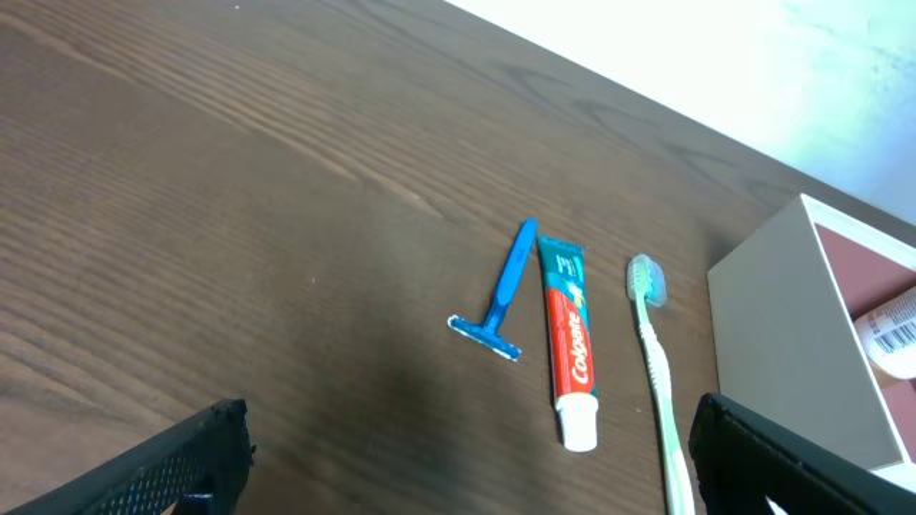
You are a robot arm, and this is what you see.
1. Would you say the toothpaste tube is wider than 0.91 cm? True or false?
true
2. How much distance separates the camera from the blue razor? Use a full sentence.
The photo places the blue razor at a depth of 26.1 cm.
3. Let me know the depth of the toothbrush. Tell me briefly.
The toothbrush is at a depth of 32.4 cm.
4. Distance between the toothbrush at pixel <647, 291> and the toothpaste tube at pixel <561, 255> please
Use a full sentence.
The estimated distance from the toothpaste tube at pixel <561, 255> to the toothbrush at pixel <647, 291> is 6.7 cm.
